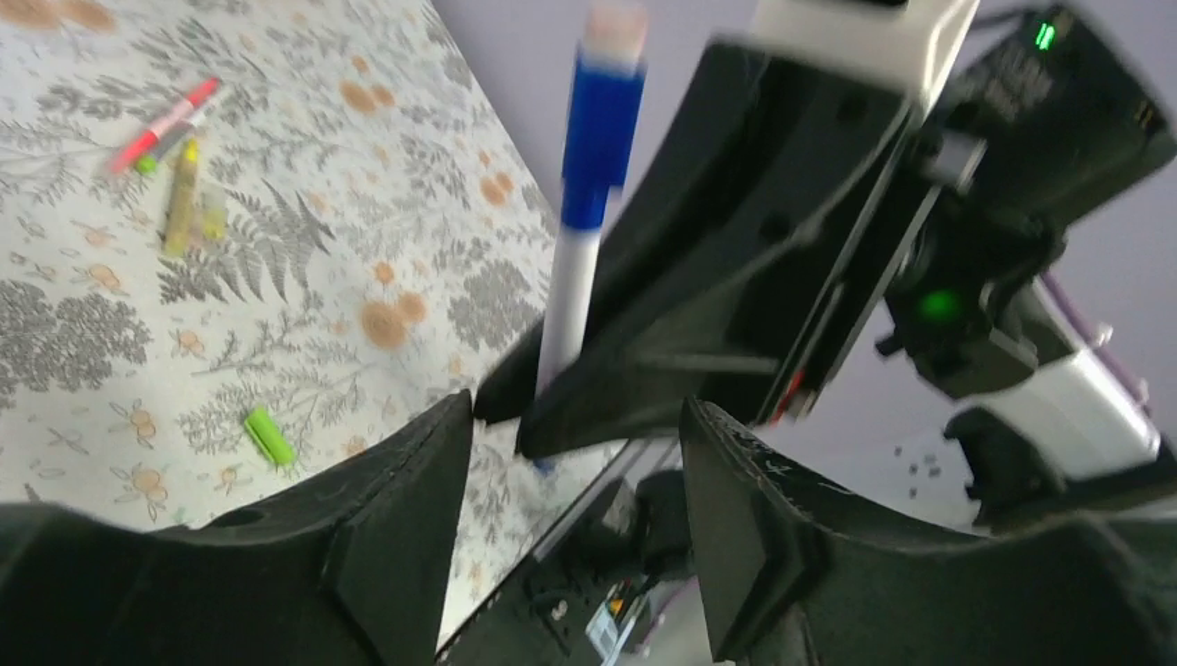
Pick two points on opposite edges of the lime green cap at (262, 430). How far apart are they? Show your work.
Actual size ≈ 4.1 cm
Opposite edges: (249, 412), (287, 464)
Size in pixels = √((287 - 249)² + (464 - 412)²) = 64 px
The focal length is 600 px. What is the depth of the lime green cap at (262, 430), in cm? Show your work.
Distance from the camera = focal length × actual size / size in pixels = 600 × 4.1 / 64 = 38.4 cm
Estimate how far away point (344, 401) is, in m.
0.452
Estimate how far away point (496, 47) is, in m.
0.826
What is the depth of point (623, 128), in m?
0.106
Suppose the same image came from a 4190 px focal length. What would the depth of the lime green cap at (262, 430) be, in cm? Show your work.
Distance from the camera = focal length × actual size / size in pixels = 4190 × 4.1 / 64 = 268.4 cm
